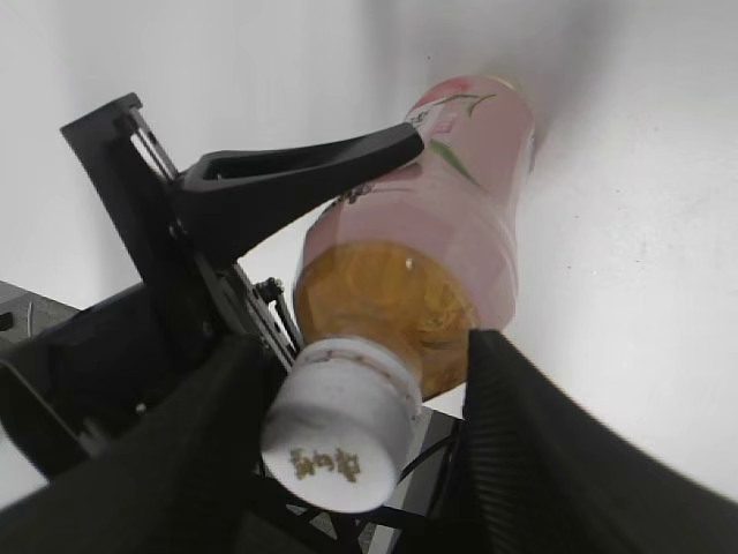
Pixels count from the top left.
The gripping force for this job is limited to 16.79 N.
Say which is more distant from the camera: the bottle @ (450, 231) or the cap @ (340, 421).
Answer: bottle
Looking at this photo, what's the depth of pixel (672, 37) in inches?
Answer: 9.6
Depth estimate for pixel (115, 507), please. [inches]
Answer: 2.5
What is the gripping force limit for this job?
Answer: The gripping force limit is 16.79 N.
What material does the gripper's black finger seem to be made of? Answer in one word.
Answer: Plastic
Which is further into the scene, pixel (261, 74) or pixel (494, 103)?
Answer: pixel (261, 74)
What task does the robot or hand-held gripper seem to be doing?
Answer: It seems to be grasping or handling a drink bottle.
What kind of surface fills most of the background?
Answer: A plain, pale, smooth surface
